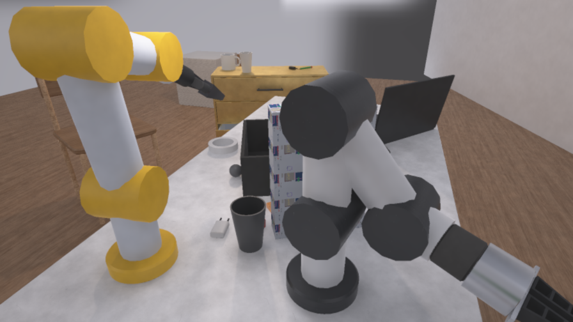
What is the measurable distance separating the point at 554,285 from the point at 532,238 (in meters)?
0.334

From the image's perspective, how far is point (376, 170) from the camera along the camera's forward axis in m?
0.482

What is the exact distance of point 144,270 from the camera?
628 mm

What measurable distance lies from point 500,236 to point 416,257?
5.109 ft

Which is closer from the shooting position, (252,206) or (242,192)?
(252,206)

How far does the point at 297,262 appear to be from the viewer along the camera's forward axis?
0.639 metres

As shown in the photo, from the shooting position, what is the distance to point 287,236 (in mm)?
550

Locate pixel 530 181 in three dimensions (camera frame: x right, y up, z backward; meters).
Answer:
(1.660, -0.137, -2.264)

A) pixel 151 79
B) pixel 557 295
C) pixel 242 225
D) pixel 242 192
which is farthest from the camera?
pixel 242 192

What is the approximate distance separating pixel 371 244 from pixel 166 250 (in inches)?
15.96

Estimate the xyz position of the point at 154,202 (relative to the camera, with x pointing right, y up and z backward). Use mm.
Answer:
(-243, -77, -613)

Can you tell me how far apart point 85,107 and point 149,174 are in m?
0.153

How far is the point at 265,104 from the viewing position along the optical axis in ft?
5.577

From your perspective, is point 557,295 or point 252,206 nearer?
point 557,295

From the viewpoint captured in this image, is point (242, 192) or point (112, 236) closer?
point (112, 236)

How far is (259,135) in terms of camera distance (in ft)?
3.770

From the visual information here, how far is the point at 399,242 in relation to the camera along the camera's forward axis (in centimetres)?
52.0

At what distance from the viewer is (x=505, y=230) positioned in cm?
178.7

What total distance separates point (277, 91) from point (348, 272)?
149.7 cm

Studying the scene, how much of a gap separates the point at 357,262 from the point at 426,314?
0.157m

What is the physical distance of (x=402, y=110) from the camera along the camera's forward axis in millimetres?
1182

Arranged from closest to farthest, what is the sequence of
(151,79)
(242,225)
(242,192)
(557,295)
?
1. (557,295)
2. (242,225)
3. (151,79)
4. (242,192)

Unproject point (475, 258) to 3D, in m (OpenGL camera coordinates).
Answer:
(0.267, -0.138, -0.470)
